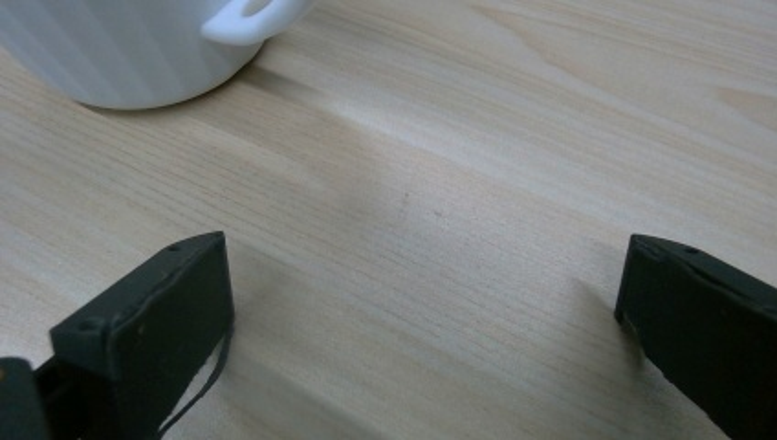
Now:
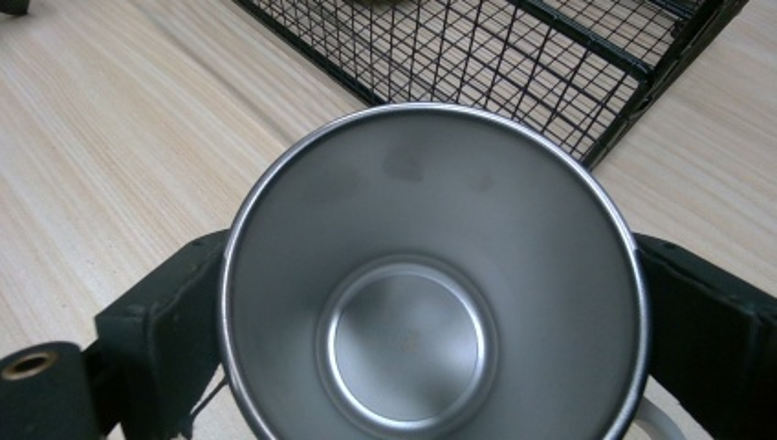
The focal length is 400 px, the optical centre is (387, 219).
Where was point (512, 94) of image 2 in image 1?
out of view
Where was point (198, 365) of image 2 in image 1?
on the gripper
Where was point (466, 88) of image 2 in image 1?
out of view
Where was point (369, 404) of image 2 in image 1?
out of view
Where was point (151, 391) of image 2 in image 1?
on the gripper
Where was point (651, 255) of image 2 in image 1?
on the gripper
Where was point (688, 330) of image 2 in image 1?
on the gripper
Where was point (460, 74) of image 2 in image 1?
out of view
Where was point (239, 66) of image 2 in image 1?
out of view
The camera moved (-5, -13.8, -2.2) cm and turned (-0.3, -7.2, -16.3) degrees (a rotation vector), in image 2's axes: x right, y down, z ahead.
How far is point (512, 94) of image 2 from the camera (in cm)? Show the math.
Match in image 1: out of view, so can't triangulate
Depth by eye ≈ 23.7 cm
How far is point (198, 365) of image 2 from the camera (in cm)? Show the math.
Match in image 1: it moves with the camera, so can't triangulate
Depth by eye ≈ 7.1 cm
